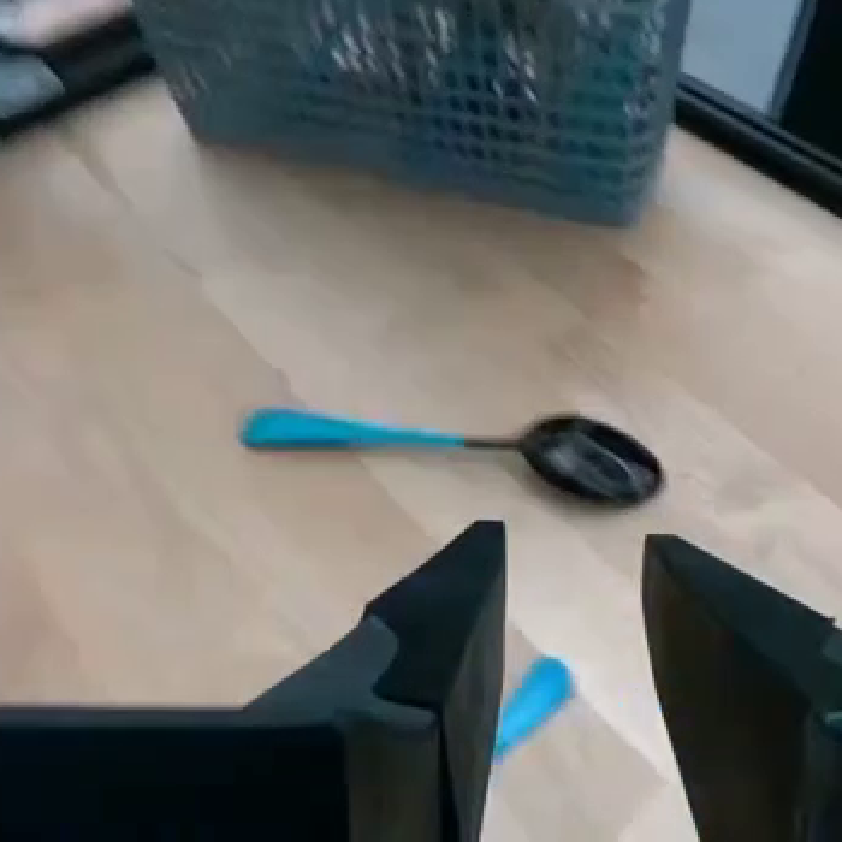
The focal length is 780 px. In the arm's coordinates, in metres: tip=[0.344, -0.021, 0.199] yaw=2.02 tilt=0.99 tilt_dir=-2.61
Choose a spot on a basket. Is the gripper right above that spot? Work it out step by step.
Basket: at (489, 92)
Spot straight below the gripper: (608, 803)
Error right in the picture ≈ -0.038 m
Error up in the picture ≈ 0.326 m
Picture right, in the arm's axes = (cos(yaw), sin(yaw)) = (cos(2.02), sin(2.02)) = (-0.434, 0.901)
Picture up, in the arm's axes = (-sin(yaw), cos(yaw)) = (-0.901, -0.434)
Move = error right × picture right + error up × picture up = -0.038 × (-0.434, 0.901) + 0.326 × (-0.901, -0.434) = (-0.277, -0.176) m
Goal = tip + move = (0.344, -0.021) + (-0.277, -0.176) = (0.067, -0.197) m
Length of the move = √((-0.277)² + (-0.176)²) = 0.328 m
Lined up (within 0.02 m)? 0.328 ≥ 0.02, so no
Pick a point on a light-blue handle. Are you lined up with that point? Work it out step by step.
Light-blue handle: at (280, 429)
Spot straight below the gripper: (608, 803)
Error right in the picture ≈ -0.143 m
Error up in the picture ≈ 0.161 m
Picture right, in the arm's axes = (cos(yaw), sin(yaw)) = (cos(2.02), sin(2.02)) = (-0.434, 0.901)
Picture up, in the arm's axes = (-sin(yaw), cos(yaw)) = (-0.901, -0.434)
Move = error right × picture right + error up × picture up = -0.143 × (-0.434, 0.901) + 0.161 × (-0.901, -0.434) = (-0.083, -0.199) m
Goal = tip + move = (0.344, -0.021) + (-0.083, -0.199) = (0.261, -0.220) m
Length of the move = √((-0.083)² + (-0.199)²) = 0.216 m
Lined up (within 0.02 m)? 0.216 ≥ 0.02, so no
